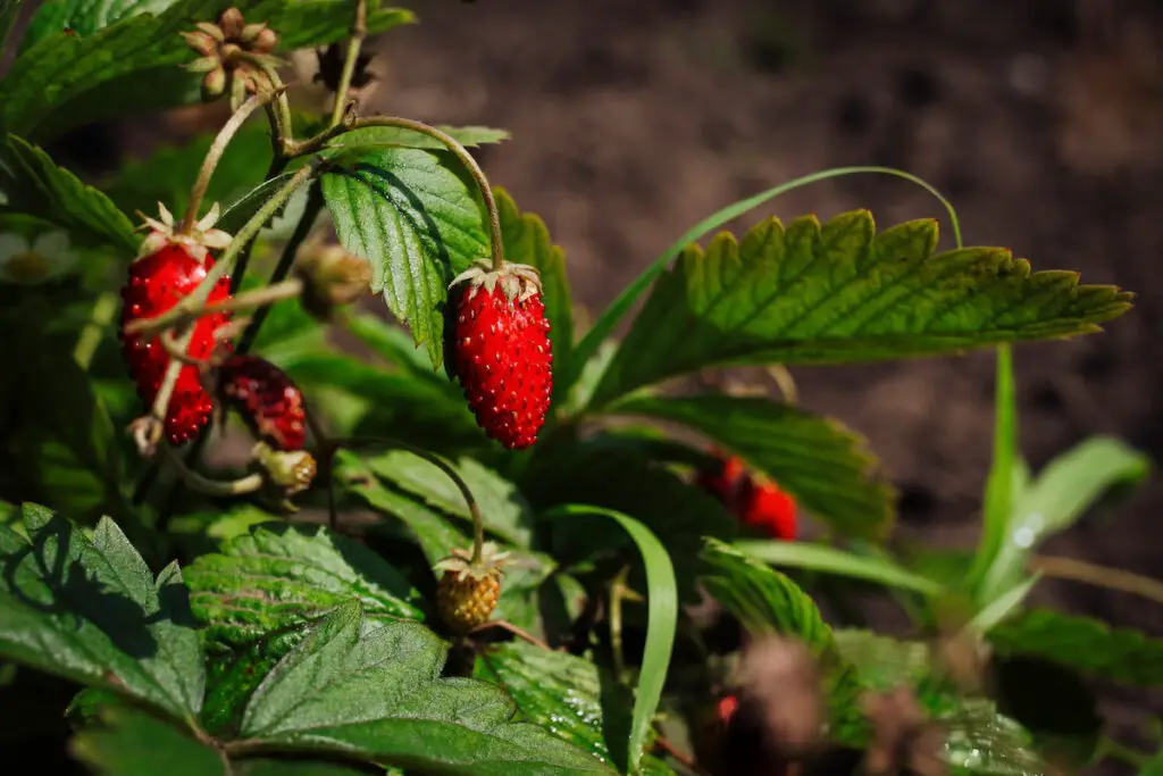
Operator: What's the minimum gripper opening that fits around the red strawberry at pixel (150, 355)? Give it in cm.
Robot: 0.9cm
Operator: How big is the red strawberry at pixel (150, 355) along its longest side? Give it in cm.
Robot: 1.8cm
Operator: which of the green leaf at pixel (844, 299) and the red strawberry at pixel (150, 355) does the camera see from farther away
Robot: The green leaf
